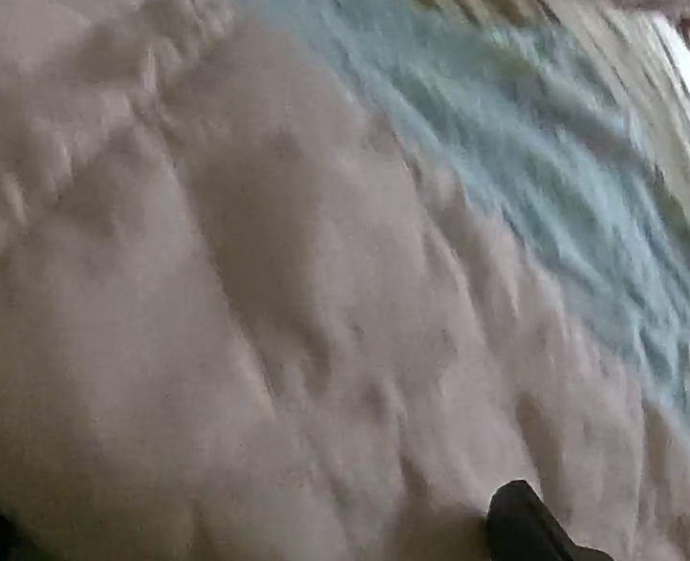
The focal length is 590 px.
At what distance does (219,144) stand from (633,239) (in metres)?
0.339

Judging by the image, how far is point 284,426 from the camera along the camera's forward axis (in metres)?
0.104

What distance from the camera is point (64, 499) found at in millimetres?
79

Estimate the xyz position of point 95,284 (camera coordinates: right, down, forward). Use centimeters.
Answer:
(-4.3, 0.0, 9.5)

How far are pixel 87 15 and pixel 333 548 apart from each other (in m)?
0.134

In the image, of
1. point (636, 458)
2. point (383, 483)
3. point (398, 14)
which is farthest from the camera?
point (398, 14)

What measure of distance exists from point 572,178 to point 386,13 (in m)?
0.150

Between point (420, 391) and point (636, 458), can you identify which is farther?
point (636, 458)

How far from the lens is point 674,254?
0.430 m

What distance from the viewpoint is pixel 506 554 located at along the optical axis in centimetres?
10.7

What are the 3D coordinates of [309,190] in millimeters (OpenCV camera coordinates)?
(-8, -21, 135)

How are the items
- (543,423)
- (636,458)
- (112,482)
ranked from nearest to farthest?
(112,482), (543,423), (636,458)

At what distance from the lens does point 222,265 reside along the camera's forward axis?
11.4cm

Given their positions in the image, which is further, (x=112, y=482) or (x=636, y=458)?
(x=636, y=458)

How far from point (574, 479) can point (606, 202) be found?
25.6 cm

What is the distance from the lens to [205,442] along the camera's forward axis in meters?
0.093

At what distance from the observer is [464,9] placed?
364mm

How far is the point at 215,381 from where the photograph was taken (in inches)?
3.93

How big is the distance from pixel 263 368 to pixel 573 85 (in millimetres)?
408

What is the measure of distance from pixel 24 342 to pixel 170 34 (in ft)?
0.304

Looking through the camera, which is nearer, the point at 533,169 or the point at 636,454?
the point at 636,454

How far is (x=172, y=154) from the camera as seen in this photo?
121mm

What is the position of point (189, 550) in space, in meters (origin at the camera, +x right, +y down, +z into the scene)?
(-0.024, 0.044, 0.086)
